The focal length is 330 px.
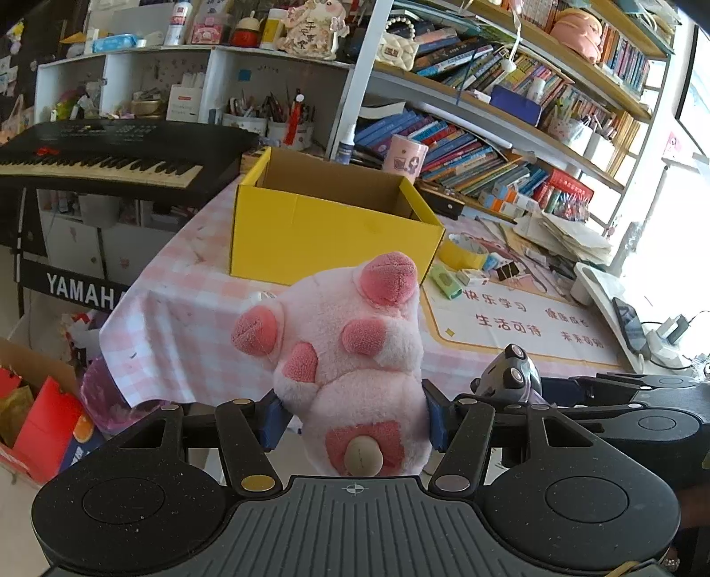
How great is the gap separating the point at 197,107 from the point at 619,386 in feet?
3.481

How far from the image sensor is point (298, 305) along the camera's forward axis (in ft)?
0.410

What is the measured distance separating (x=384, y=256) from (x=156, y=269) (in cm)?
33.9

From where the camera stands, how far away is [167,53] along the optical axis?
2.521 feet

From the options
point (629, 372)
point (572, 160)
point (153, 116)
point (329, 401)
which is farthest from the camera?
point (572, 160)

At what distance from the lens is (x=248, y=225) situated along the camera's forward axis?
0.342 m

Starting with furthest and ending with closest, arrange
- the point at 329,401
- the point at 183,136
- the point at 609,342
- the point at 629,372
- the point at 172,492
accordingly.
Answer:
1. the point at 183,136
2. the point at 609,342
3. the point at 629,372
4. the point at 329,401
5. the point at 172,492

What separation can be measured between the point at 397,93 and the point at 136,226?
97.8 cm

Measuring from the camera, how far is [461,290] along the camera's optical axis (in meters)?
0.475

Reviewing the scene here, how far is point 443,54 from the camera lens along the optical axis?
2.190 ft

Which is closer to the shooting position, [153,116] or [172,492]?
[172,492]

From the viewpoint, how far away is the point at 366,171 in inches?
20.03

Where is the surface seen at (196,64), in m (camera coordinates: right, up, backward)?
(-0.551, 0.830, -0.813)

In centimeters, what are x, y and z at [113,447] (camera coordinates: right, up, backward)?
(-6.1, -3.6, -6.1)

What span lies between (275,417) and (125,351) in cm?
36.9

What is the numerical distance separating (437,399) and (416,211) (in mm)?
380

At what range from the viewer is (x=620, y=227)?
33.72 inches

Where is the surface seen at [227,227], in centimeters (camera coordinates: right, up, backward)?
(-19.6, 11.9, -46.7)

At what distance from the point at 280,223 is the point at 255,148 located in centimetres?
50.8

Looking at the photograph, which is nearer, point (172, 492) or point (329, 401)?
point (172, 492)

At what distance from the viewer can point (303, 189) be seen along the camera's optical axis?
510 mm

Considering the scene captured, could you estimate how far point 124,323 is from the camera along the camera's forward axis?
0.331m

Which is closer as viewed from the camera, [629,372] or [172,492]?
[172,492]
